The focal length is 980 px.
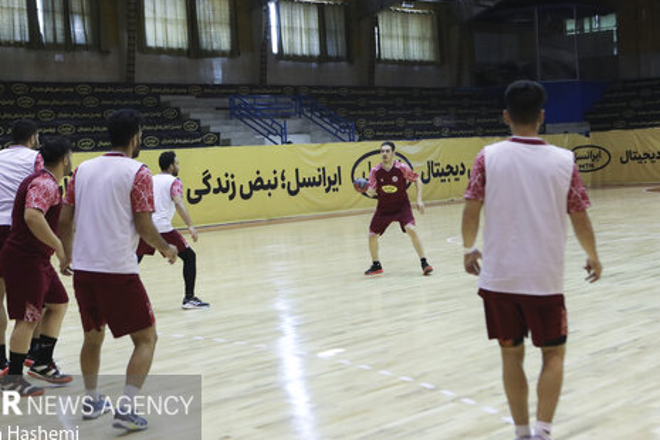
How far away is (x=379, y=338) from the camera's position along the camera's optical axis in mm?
7611

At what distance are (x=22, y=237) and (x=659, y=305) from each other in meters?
5.34

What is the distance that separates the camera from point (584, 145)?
32.3 metres

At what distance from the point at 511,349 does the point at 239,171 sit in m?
18.8

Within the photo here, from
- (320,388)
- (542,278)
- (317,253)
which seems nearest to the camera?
(542,278)

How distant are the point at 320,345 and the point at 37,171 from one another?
2536mm

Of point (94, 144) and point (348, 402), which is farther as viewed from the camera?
point (94, 144)

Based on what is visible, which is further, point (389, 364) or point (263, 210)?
point (263, 210)

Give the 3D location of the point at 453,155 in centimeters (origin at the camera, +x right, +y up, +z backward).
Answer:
(355, 186, -2816)

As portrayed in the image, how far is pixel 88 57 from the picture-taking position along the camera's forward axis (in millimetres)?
26677

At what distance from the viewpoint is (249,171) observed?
23.0 meters

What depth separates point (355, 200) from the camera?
25.5 metres

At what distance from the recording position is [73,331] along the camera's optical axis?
347 inches

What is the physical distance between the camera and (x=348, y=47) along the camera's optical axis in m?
33.3

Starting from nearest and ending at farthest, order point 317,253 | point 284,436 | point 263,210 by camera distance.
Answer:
point 284,436 < point 317,253 < point 263,210

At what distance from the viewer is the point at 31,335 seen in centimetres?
635

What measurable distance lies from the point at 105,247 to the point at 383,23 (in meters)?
30.3

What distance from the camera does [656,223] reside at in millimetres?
16695

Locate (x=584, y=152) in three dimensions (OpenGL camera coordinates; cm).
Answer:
(838, 222, -3231)

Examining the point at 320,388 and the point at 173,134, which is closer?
the point at 320,388

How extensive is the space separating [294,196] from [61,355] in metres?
16.5

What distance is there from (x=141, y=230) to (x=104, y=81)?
22676 mm

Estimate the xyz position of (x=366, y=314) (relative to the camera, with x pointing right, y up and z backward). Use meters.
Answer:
(0.34, -0.86, -8.89)
